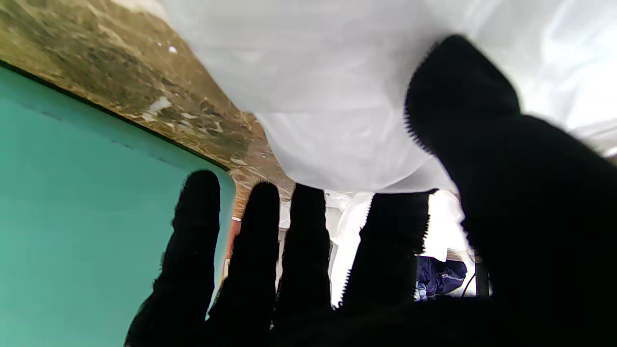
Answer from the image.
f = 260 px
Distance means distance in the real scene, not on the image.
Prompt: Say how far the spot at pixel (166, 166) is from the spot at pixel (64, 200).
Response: 0.06 meters

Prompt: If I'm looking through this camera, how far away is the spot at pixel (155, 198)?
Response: 0.17 meters

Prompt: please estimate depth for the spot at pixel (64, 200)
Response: 0.13 meters

